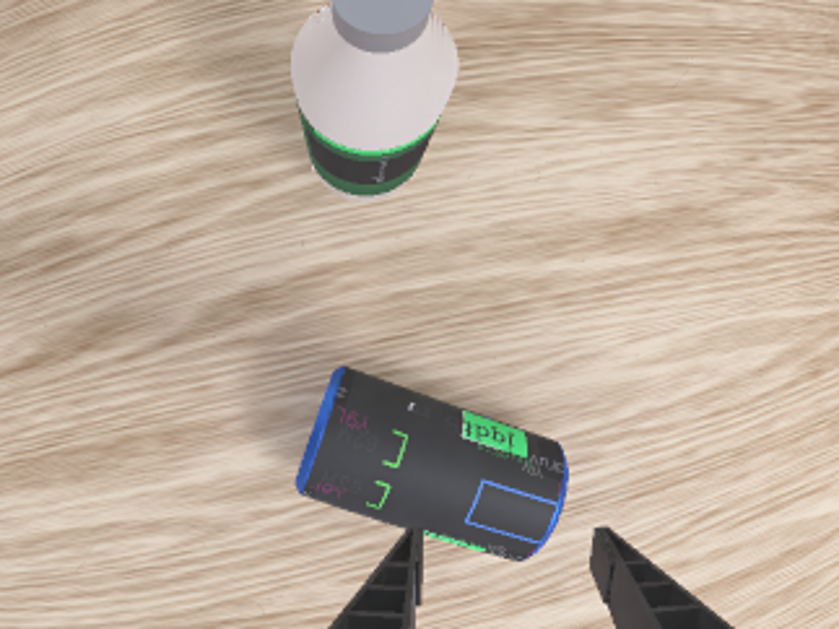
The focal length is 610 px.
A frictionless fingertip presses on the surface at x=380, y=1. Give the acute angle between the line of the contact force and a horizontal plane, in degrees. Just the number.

90

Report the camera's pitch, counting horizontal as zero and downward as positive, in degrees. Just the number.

84

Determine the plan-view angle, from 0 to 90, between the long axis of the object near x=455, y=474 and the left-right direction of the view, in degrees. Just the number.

21

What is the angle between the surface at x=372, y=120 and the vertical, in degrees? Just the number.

28

